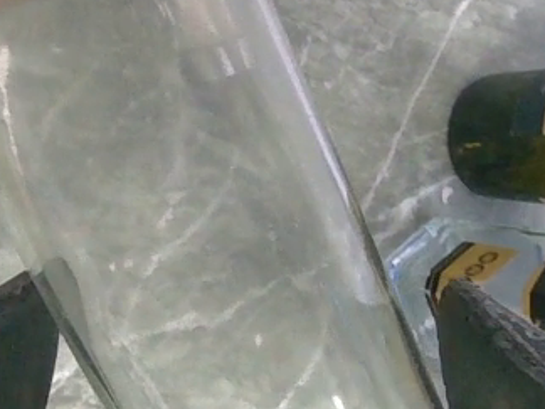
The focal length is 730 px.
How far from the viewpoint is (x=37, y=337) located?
5.34 inches

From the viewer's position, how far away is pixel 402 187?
0.402 metres

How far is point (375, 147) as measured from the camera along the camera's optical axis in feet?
1.279

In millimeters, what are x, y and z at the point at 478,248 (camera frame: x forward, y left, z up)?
(363, -103, -22)

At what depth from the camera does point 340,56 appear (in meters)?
0.372

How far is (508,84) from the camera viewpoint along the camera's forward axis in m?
0.394

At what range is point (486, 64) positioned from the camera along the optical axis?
43.1 cm

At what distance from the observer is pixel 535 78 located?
0.383 m

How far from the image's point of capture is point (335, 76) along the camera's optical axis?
0.372 m

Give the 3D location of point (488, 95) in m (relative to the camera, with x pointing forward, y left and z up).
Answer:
(0.399, -0.119, 0.060)

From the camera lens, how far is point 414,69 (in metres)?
0.401
